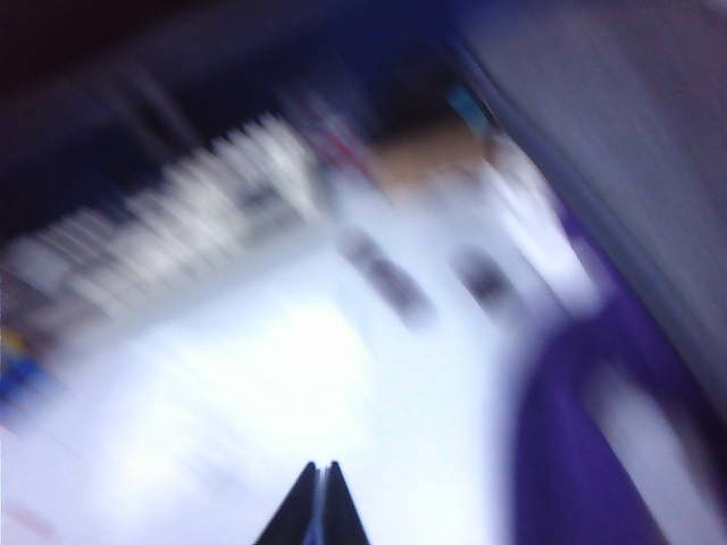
the point at (658, 59) or the wipe near (285, 363) in front:
point at (658, 59)
distance from the point at (658, 59) to the wipe near (285, 363) (centimeters):
30.1
deeper of the point at (534, 143) and the point at (360, 299):
point at (360, 299)
